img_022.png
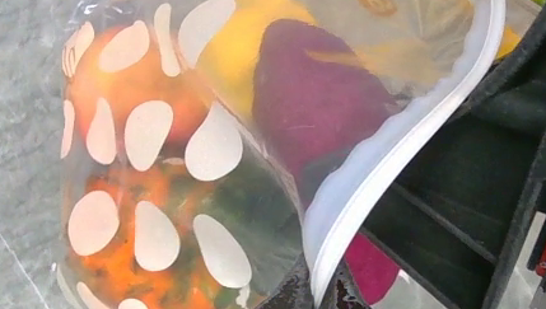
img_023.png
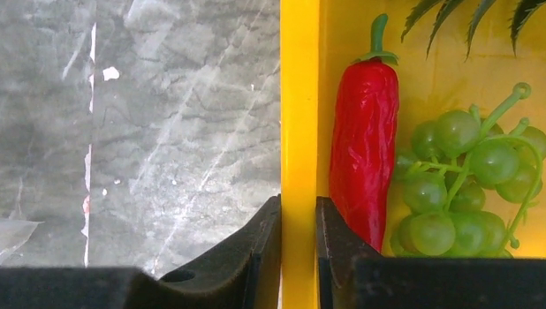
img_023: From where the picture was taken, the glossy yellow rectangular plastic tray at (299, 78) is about 5 inches away.
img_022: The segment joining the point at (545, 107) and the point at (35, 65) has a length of 12 inches.
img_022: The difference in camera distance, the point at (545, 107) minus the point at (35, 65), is -9 inches.
